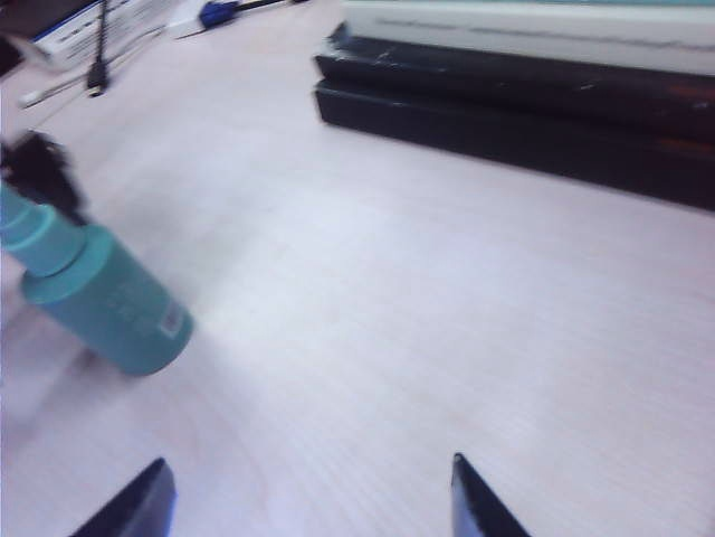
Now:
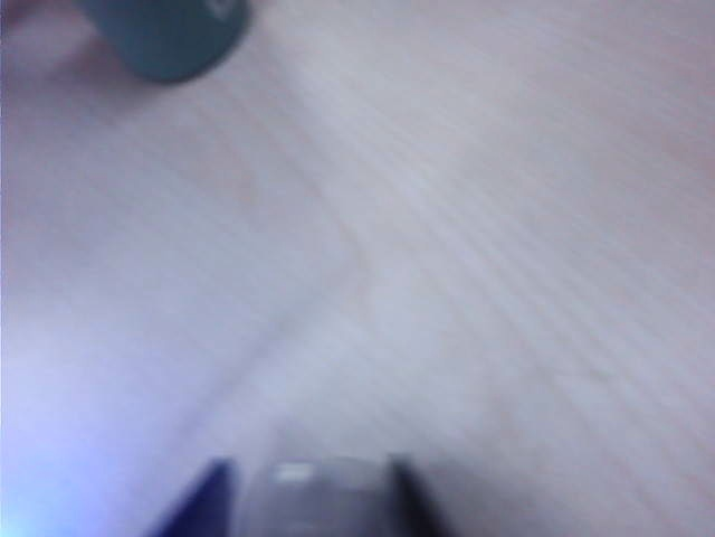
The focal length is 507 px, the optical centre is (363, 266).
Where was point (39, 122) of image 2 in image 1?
[56, 404]
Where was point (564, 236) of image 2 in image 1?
[369, 453]
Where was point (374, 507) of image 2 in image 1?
out of view
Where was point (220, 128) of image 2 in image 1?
[178, 400]
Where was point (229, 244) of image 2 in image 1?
[182, 478]
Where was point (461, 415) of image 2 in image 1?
out of view
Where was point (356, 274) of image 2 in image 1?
[258, 490]
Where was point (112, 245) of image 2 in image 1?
[106, 487]
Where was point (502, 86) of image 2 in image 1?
[338, 364]
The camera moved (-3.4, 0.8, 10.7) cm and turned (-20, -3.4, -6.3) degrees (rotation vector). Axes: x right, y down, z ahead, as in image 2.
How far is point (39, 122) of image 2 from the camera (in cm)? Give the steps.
Match in image 1: (56, 404)
Lens distortion: small
With the camera's turn undone = (56, 404) rotated by (20, 3.4, 6.3) degrees = (99, 192)
Shift in y = 192 - 122 = 70 px
Pixels from centre = 192 - 266 = -74 px
Depth = (focal length · move down - pixels from centre · move ahead) / shift = (507 · 0.8 - (-74) · 10.7) / 70 = (405.6 - (-791.8)) / 70 = 1197.4 / 70 = 17.1 cm
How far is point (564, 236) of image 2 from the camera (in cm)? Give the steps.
Match in image 1: (369, 453)
Lens distortion: small
With the camera's turn undone = (369, 453) rotated by (20, 3.4, 6.3) degrees = (388, 270)
Shift in x = 388 - 564 = -176 px
Pixels from centre = 388 - 363 = 25 px
Depth = (focal length · move right - pixels from centre · move ahead) / shift = (507 · (-3.4) - 25 · 10.7) / (-176) = (-1723.8 - 267.5) / (-176) = -1991.3 / (-176) = 11.3 cm
